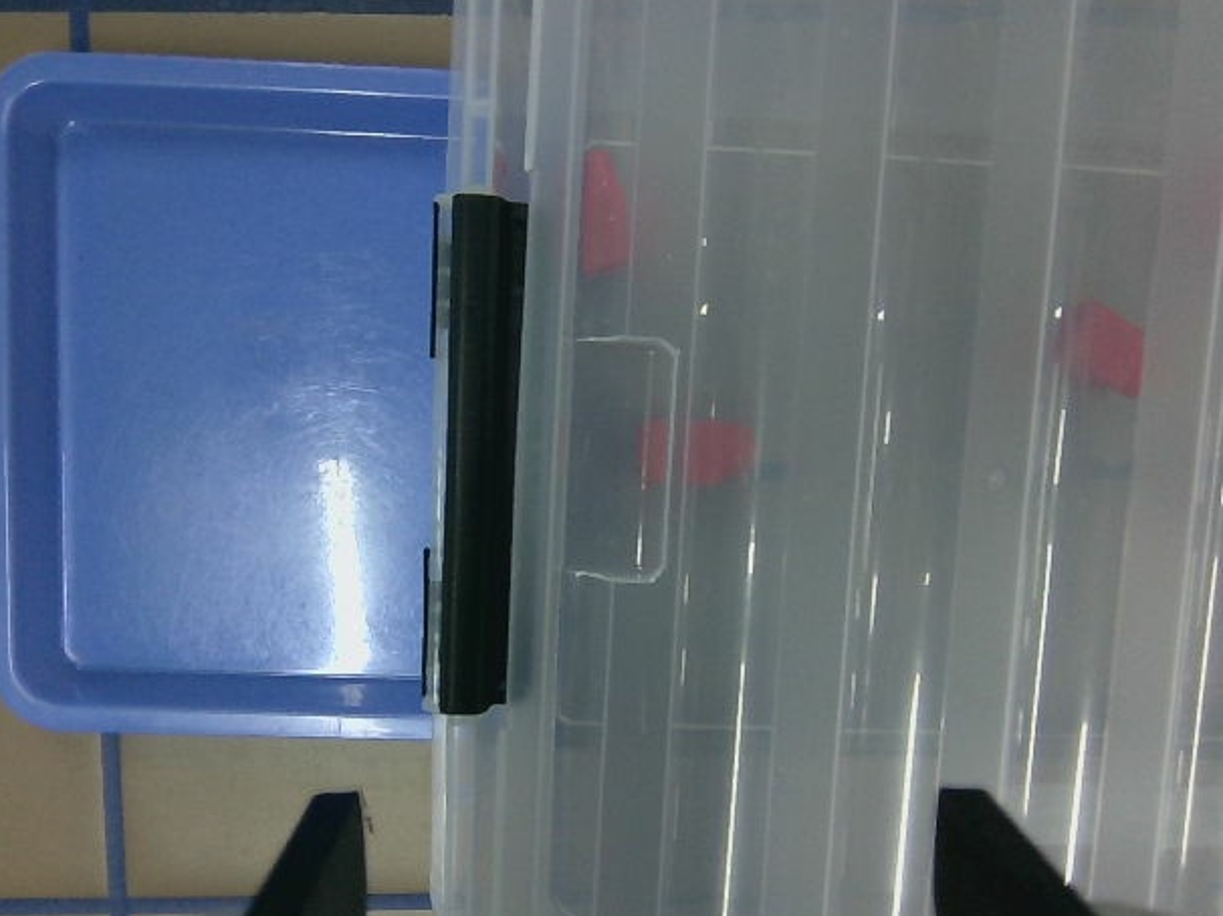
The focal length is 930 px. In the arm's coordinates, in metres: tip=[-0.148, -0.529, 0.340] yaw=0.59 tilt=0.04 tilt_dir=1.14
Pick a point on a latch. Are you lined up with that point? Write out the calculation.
Latch: at (475, 450)
Where the gripper would land: (586, 517)
Gap right in the image ≈ -0.044 m
Gap up in the image ≈ 0.049 m
Image right, in the arm's axes = (cos(yaw), sin(yaw)) = (cos(0.59), sin(0.59)) = (0.831, 0.556)
Image up, in the arm's axes = (-sin(yaw), cos(yaw)) = (-0.556, 0.831)
Move = gap right × image right + gap up × image up = -0.044 × (0.831, 0.556) + 0.049 × (-0.556, 0.831) = (-0.064, 0.016) m
New position = tip + move = (-0.148, -0.529) + (-0.064, 0.016) = (-0.212, -0.513) m
Distance to move = √((-0.064)² + 0.016²) = 0.066 m
Lined up (within 0.02 m)? 0.066 ≥ 0.02, so no
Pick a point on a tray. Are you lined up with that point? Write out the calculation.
Tray: at (235, 400)
Where the gripper would land: (586, 517)
Gap right in the image ≈ -0.182 m
Gap up in the image ≈ 0.064 m
Image right, in the arm's axes = (cos(yaw), sin(yaw)) = (cos(0.59), sin(0.59)) = (0.831, 0.556)
Image up, in the arm's axes = (-sin(yaw), cos(yaw)) = (-0.556, 0.831)
Move = gap right × image right + gap up × image up = -0.182 × (0.831, 0.556) + 0.064 × (-0.556, 0.831) = (-0.187, -0.048) m
New position = tip + move = (-0.148, -0.529) + (-0.187, -0.048) = (-0.335, -0.577) m
Distance to move = √((-0.187)² + (-0.048)²) = 0.193 m
Lined up (within 0.02 m)? 0.193 ≥ 0.02, so no
